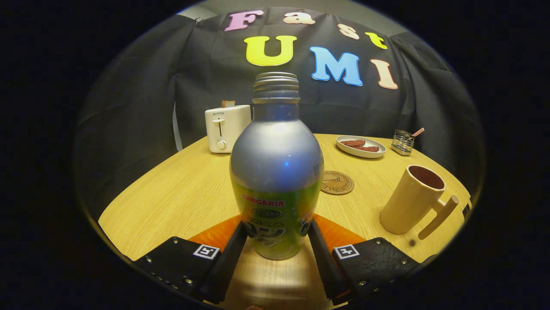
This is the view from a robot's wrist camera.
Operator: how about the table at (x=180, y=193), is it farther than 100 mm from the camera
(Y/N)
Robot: Y
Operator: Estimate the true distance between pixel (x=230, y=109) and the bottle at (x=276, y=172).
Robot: 341 mm
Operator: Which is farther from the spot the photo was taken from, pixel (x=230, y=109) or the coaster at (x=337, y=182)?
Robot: pixel (x=230, y=109)
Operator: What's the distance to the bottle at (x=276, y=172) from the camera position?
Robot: 73 mm
